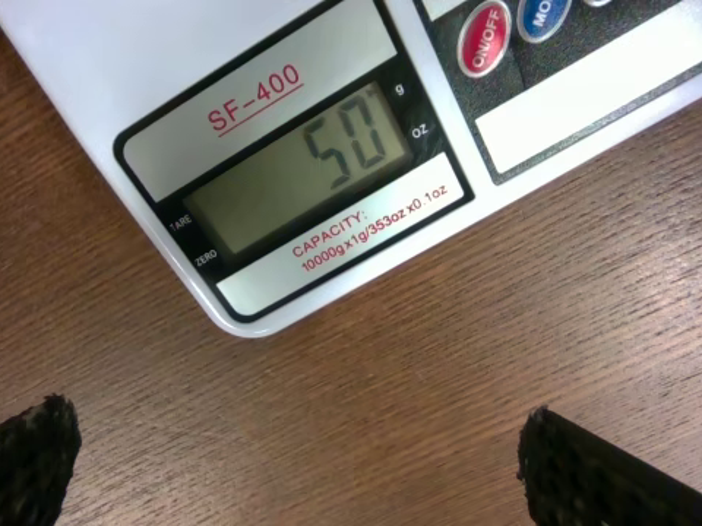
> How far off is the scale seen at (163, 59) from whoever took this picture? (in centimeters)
Somewhere near 9.9 centimeters.
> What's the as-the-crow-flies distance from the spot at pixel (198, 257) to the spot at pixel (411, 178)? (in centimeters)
Close to 5.5 centimeters.
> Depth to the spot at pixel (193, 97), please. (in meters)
That's 0.102 meters.
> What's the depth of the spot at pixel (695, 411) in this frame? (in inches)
It's about 6.2 inches away.
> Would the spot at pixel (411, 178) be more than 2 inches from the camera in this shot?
Yes.
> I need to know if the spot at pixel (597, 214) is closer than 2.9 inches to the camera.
No.
